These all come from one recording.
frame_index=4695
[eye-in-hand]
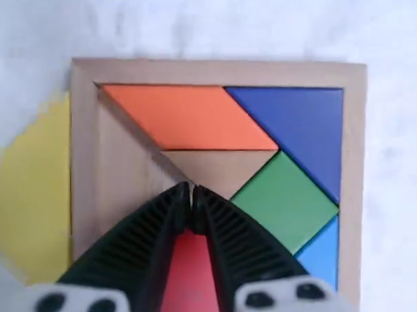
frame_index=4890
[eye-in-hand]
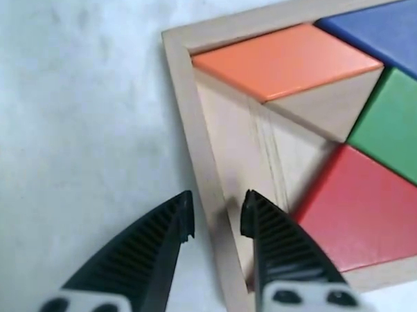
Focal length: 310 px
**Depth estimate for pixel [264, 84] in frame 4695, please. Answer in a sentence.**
Judging by eye, pixel [264, 84] in frame 4695 is 5.5 in from the camera.

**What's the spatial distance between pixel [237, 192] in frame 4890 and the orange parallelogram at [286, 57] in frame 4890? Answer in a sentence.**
Measured point to point, pixel [237, 192] in frame 4890 and the orange parallelogram at [286, 57] in frame 4890 are 2.3 in apart.

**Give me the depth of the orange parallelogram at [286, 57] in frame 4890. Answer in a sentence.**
The orange parallelogram at [286, 57] in frame 4890 is at a depth of 4.9 in.

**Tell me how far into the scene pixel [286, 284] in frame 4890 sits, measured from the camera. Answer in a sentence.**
Pixel [286, 284] in frame 4890 lies at roughly 3.0 in from the camera.

